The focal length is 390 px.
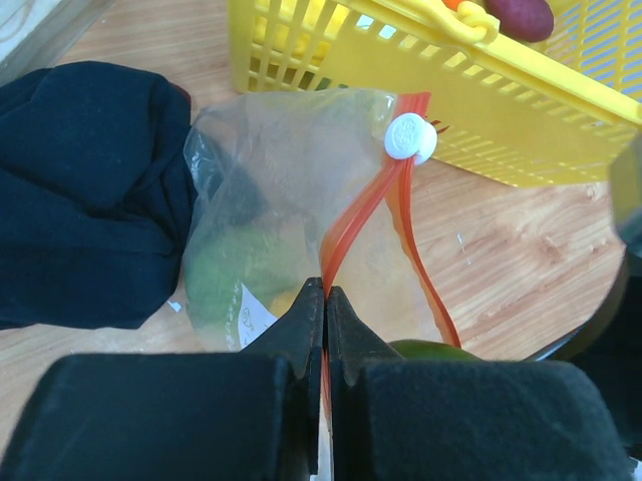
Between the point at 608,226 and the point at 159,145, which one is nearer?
the point at 159,145

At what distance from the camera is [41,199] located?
23.7 cm

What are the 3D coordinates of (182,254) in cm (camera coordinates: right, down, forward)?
(-12.7, 0.9, 34.1)

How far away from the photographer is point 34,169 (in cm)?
24.6

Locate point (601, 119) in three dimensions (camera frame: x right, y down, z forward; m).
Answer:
(0.181, -0.082, 0.256)

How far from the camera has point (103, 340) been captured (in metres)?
0.348

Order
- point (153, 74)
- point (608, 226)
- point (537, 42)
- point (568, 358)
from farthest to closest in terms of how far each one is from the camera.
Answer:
point (608, 226), point (537, 42), point (153, 74), point (568, 358)

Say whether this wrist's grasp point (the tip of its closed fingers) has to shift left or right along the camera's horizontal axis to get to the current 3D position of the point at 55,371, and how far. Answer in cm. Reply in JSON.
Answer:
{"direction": "left", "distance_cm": 2.3}

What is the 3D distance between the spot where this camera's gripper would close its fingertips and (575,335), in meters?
0.110

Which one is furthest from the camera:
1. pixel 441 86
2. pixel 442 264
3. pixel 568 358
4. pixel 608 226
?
pixel 608 226

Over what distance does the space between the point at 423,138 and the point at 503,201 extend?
0.438 meters

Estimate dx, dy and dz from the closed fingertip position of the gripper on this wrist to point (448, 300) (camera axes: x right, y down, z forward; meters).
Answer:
(0.146, 0.049, 0.318)

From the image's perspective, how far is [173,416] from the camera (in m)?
0.031

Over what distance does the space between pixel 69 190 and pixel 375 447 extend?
29.2cm

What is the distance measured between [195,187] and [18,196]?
128 mm

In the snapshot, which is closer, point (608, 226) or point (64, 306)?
point (64, 306)

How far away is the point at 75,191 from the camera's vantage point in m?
0.261

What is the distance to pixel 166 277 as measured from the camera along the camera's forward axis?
0.321 meters

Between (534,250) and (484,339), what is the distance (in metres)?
0.140

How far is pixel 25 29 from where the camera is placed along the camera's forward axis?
298 millimetres

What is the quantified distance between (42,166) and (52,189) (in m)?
0.016

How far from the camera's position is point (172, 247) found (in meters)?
0.318

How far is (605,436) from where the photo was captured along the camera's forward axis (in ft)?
0.102

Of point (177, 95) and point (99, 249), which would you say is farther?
point (177, 95)

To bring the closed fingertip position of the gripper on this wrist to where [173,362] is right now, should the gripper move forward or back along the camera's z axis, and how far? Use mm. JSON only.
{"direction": "back", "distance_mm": 115}

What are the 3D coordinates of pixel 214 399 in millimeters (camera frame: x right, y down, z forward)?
(-9, 13, 32)

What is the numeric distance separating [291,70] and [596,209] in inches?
19.39
